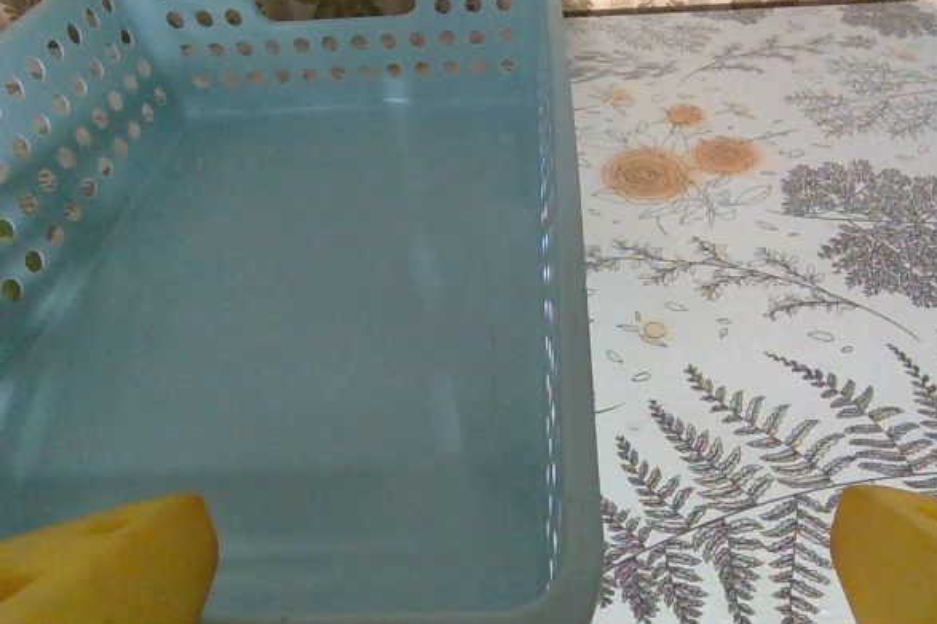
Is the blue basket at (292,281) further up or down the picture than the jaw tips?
up
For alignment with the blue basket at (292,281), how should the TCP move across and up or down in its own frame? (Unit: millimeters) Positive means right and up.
-88, -31
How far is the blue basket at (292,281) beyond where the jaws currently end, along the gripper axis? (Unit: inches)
6.1
